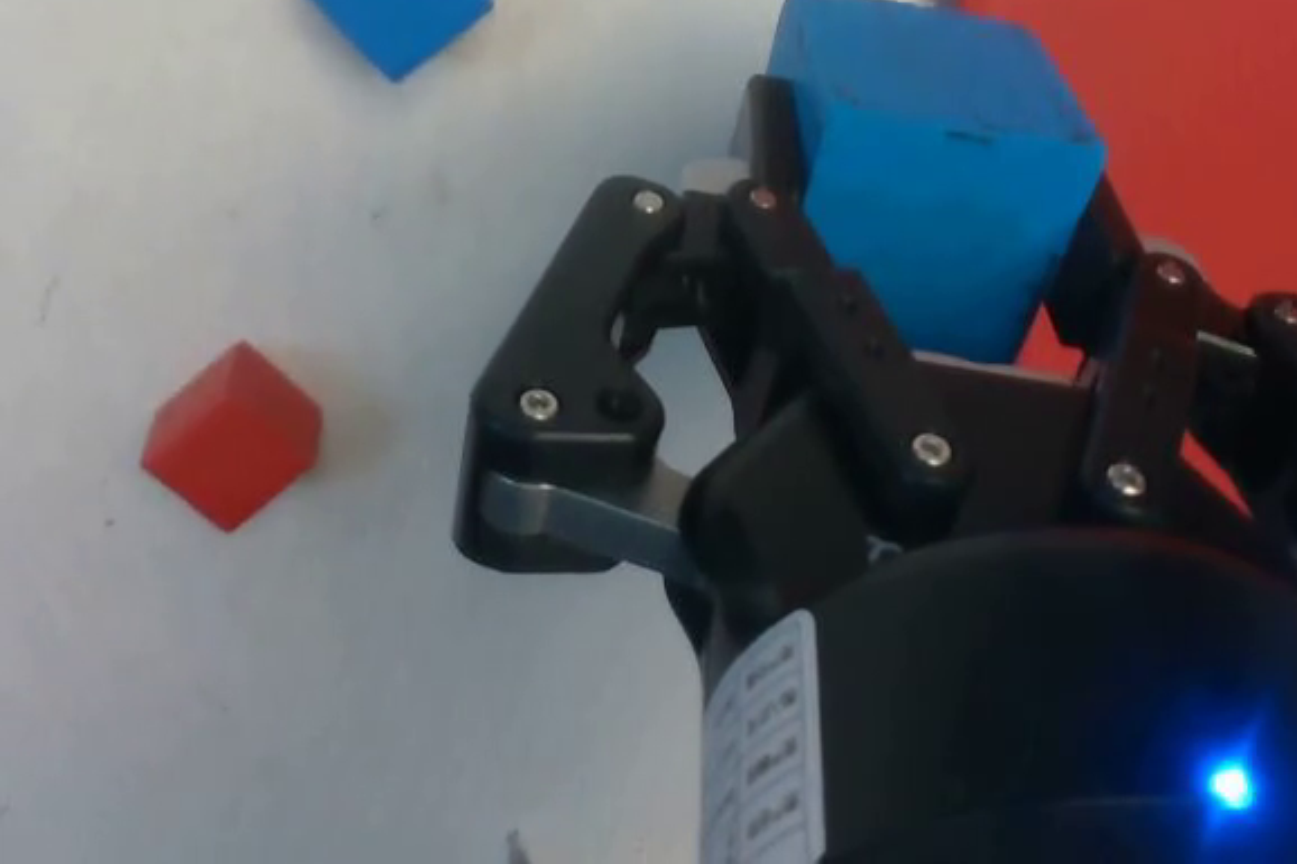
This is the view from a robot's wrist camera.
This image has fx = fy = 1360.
(1) Viewed from the camera, which direction does the small red block at 232,438 move if it trades places with the large blue block at 954,155: right or left?
Solution: right
(2) If the camera image is displayed rotated a half-turn, which side, left or right, would the small red block at 232,438 be on relative to the large blue block at 954,155?
Solution: right
(3) Rotating the picture 90 degrees counterclockwise, which would sit farther left, the small red block at 232,438 or the large blue block at 954,155?
Solution: the large blue block
(4) For an observer way out past the large blue block at 954,155 and the small red block at 232,438, facing the camera, which would be the foreground object, the large blue block at 954,155 or the small red block at 232,438?
Solution: the small red block
